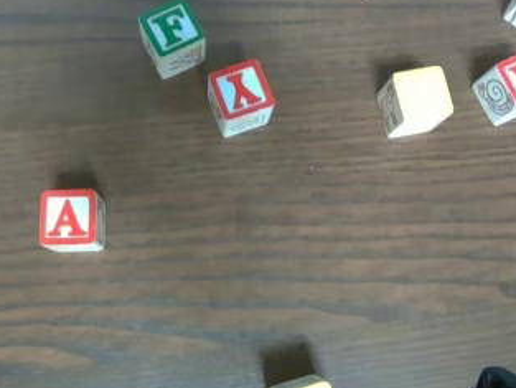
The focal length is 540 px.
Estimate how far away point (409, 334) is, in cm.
30.9
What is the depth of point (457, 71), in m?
0.341
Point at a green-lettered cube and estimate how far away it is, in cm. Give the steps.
Location: (172, 28)
Edge pixels: (160, 9), (188, 68)
Span in pixels = sqrt((188 - 160)^2 + (68 - 9)^2) = 65 px
Physical span ≈ 3.9 cm
Distance from the camera = focal length * physical span / span in pixels = 540 * 3.9 / 65 = 32.4 cm
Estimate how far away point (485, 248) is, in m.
0.319
